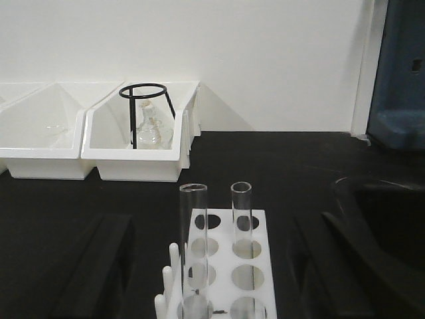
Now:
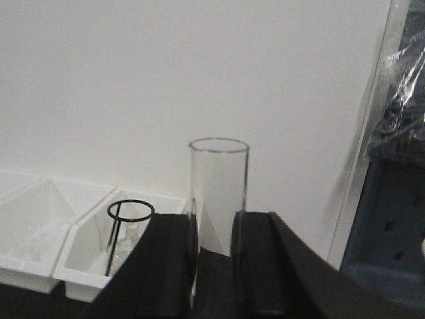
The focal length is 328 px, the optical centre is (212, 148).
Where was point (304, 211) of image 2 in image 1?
[323, 69]
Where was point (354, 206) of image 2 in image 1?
[377, 51]
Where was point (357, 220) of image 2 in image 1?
[381, 65]
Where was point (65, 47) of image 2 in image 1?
out of view
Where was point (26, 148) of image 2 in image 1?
[24, 56]
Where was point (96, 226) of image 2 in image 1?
[113, 115]
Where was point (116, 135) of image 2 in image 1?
[112, 23]
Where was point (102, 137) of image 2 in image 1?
[98, 28]
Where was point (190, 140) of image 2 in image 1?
[191, 11]
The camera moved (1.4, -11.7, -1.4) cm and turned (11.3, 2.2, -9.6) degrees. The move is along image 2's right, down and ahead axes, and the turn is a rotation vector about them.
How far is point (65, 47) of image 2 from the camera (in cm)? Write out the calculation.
Same point in image 1: out of view, so can't triangulate
Depth by eye ~ 64.6 cm
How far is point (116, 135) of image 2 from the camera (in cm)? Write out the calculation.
Same point in image 1: (112, 23)
Lens distortion: small
Without the rotation = (112, 23) rotated by (-11.3, -2.2, 9.6) degrees = (120, 77)
Disparity in y = 77 - 135 = -58 px
Pixels from centre = 77 - 148 = -71 px
Depth = (focal length * move down - pixels from centre * move ahead) / disparity = (328 * (-11.7) - (-71) * (-1.4)) / (-58) = (-3837.6 - 99.4) / (-58) = -3937 / (-58) = 67.9 cm
